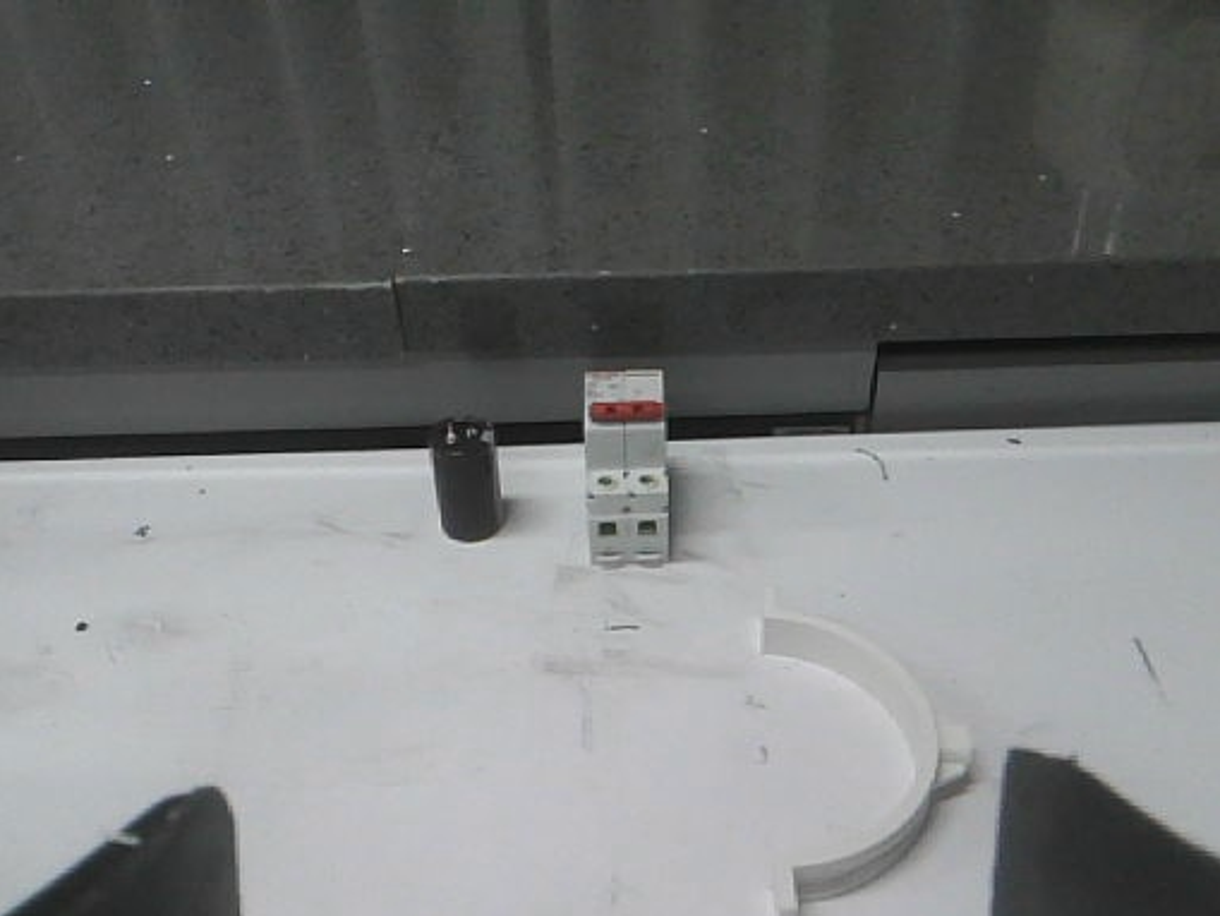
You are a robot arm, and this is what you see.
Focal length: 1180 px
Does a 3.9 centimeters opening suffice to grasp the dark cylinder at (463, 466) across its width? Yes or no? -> yes
